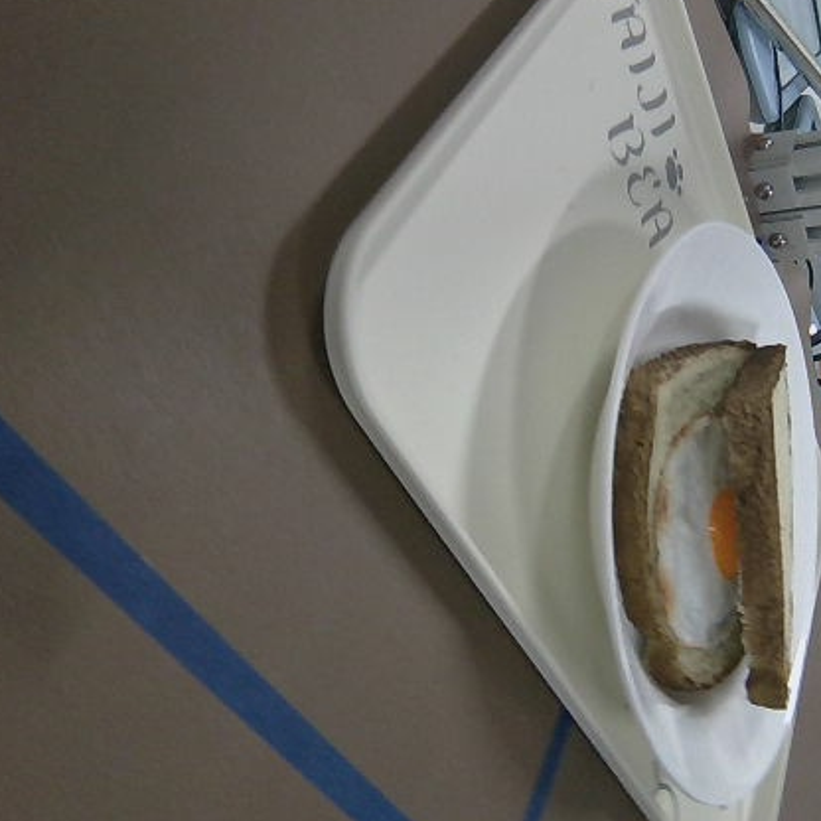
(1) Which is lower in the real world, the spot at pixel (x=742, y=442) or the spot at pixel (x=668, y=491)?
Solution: The spot at pixel (x=668, y=491).
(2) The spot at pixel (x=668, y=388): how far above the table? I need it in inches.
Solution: 1.1 inches.
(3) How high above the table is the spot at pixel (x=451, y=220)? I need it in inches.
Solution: 0.0 inches.
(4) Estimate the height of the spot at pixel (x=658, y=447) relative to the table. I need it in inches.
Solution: 1.0 inches.
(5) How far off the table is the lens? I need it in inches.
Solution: 6.4 inches.
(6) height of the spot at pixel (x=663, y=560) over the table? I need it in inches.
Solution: 0.9 inches.
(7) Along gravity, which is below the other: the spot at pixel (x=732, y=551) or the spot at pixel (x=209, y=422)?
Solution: The spot at pixel (x=209, y=422).
